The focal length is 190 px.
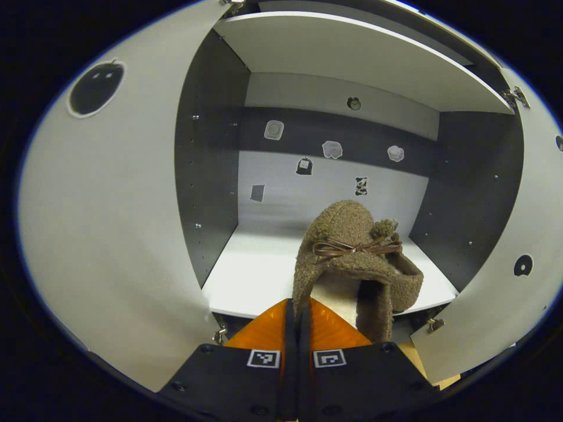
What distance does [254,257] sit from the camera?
36.4 centimetres

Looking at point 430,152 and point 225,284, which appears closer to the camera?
point 225,284

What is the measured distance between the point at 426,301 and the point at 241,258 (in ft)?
1.212

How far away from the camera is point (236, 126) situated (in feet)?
1.155

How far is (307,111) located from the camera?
14.23 inches

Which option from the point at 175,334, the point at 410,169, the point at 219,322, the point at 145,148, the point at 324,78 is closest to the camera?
the point at 145,148

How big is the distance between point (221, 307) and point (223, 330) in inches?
3.79

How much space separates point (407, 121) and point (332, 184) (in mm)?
280

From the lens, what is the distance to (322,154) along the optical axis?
0.403 m

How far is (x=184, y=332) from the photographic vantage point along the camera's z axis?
160 millimetres

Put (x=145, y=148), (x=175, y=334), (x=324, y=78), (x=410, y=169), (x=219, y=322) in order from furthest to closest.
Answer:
1. (x=410, y=169)
2. (x=324, y=78)
3. (x=219, y=322)
4. (x=175, y=334)
5. (x=145, y=148)

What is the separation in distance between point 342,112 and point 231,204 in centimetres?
34.8

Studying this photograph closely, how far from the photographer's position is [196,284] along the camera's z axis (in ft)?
0.698

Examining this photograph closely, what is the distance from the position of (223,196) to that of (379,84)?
461mm

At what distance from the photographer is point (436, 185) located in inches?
14.28

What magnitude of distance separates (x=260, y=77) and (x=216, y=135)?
0.228m

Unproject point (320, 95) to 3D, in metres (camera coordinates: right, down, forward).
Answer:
(0.081, -0.296, 0.341)

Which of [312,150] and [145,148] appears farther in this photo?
[312,150]

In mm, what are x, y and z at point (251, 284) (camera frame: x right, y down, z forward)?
(-52, 138, 287)

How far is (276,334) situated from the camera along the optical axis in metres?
0.078

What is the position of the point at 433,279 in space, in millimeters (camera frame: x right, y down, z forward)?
(321, 168, 278)

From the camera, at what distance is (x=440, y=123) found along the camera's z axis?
0.311 metres

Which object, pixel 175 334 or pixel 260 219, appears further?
pixel 260 219
